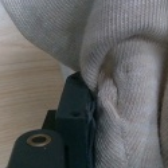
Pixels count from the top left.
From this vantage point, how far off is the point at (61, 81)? About 24.1 centimeters from the camera.
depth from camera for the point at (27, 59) 23.3 centimeters or so.
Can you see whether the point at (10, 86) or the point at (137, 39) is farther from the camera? The point at (10, 86) is more distant.
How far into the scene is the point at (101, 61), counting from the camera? 9.3 centimeters.
